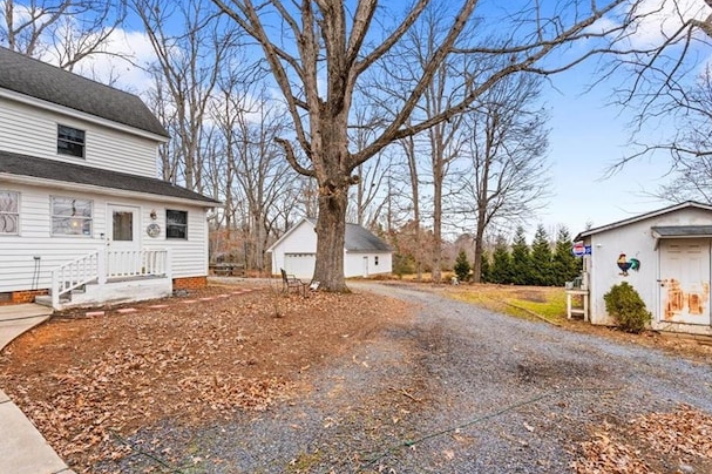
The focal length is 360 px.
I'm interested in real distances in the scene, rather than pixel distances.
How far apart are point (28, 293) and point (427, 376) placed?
30.8 feet

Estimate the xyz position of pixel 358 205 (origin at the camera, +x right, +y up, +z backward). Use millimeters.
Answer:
(221, 2707, -31072)

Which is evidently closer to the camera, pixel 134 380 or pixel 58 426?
pixel 58 426

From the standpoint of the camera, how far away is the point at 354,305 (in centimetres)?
872

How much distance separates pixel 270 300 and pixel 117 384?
4.46 m

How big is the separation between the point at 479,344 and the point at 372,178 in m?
24.9

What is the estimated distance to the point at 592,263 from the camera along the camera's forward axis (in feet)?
31.2

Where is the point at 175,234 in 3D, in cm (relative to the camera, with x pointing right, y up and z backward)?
(-598, 9, -1179)

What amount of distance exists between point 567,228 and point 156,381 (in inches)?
1062

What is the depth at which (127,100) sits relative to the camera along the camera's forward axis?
13.3m

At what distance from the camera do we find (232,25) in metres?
12.1

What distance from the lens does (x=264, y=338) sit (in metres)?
5.82

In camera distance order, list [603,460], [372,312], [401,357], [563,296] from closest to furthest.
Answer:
[603,460] < [401,357] < [372,312] < [563,296]

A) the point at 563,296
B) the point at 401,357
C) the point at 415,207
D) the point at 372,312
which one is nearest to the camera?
the point at 401,357

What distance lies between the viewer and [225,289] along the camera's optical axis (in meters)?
12.3

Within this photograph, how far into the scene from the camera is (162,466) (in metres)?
2.75

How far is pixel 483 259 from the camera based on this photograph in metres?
25.6

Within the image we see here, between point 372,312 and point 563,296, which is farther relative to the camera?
point 563,296

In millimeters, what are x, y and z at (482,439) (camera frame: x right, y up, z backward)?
(1144, -1825, -3196)

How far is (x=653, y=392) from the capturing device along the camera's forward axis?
4563mm

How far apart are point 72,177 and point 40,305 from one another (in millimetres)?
3338

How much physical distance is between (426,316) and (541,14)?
7.30m

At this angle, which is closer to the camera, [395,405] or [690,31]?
[395,405]
